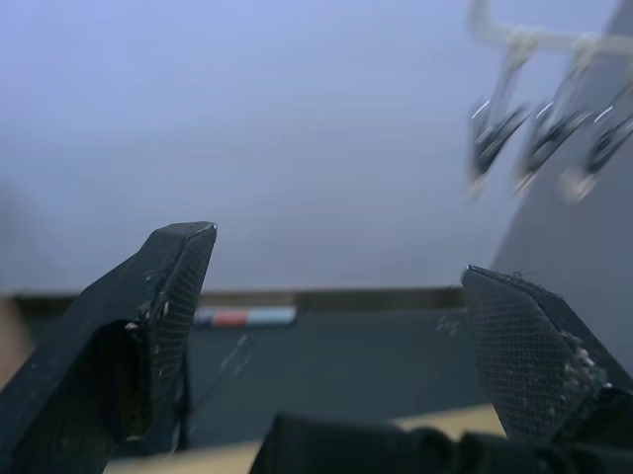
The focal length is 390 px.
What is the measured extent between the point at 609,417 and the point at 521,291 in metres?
0.03

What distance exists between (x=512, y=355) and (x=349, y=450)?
0.155 ft

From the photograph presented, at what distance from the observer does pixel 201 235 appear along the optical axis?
8.7 centimetres

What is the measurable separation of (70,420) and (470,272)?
9.4 centimetres

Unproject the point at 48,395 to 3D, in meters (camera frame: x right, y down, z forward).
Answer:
(-0.039, 0.023, 0.056)

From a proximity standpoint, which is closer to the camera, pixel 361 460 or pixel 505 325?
pixel 361 460

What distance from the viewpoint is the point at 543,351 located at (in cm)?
7.2

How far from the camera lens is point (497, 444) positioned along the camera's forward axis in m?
0.05

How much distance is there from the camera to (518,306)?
8.0 centimetres

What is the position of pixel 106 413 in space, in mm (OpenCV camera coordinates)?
(-34, 29, 62)

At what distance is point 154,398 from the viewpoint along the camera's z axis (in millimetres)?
67

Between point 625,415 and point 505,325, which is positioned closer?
point 625,415

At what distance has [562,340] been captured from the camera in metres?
0.07

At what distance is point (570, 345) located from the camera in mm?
66

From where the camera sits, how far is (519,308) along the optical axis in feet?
0.26

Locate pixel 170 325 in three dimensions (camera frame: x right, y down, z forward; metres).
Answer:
(-0.027, 0.016, 0.070)

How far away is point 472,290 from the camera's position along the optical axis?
102mm
